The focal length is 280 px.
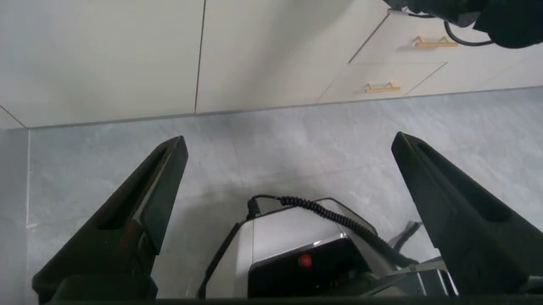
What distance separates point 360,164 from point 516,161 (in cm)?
91.2

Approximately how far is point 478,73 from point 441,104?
0.895 ft

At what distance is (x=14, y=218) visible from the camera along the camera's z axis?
0.62 m

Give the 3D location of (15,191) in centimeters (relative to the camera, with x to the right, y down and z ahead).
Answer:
(-59.5, 8.0, 64.2)

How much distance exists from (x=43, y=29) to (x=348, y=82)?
729 mm

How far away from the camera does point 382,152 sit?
110.2 cm

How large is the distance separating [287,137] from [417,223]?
578 millimetres

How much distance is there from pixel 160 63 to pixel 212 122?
1.218ft

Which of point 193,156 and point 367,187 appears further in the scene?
point 367,187

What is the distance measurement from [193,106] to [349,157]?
0.60 meters

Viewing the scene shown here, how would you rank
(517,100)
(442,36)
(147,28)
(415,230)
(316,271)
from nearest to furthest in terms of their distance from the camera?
(147,28) → (316,271) → (442,36) → (415,230) → (517,100)

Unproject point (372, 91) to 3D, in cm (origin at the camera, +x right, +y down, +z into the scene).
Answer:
(34.1, -21.6, 92.0)

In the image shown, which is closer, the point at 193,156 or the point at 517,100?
the point at 193,156

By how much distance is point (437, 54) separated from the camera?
83.1 cm

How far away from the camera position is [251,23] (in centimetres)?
51.8

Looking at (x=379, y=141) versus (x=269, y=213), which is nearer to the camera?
(x=269, y=213)

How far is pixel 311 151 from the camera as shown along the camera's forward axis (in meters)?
1.00

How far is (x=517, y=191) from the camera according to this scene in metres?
1.26

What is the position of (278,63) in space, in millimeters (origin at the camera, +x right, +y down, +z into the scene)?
(20, -223, 665)

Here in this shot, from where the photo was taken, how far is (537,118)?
1.53m

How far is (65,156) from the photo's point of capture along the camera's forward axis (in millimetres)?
750

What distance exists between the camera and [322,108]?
3.555 feet

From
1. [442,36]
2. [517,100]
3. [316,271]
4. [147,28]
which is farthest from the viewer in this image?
[517,100]
